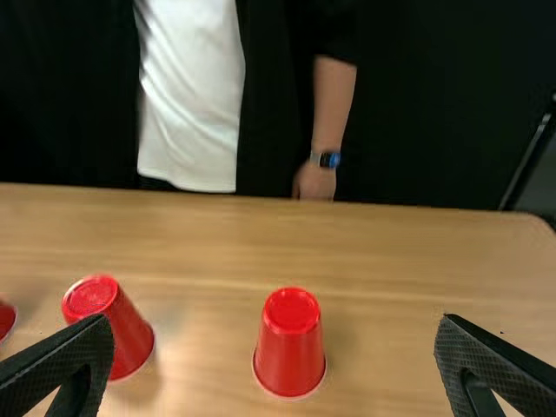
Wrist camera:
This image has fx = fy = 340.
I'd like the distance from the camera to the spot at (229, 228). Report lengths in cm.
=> 64.4cm.
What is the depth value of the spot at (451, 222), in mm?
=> 652mm.
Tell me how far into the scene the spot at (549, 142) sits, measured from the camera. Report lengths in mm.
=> 991mm.
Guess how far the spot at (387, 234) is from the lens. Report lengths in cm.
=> 62.6cm.
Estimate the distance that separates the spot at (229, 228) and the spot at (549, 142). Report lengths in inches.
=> 39.2in.
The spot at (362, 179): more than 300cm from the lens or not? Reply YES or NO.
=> NO.
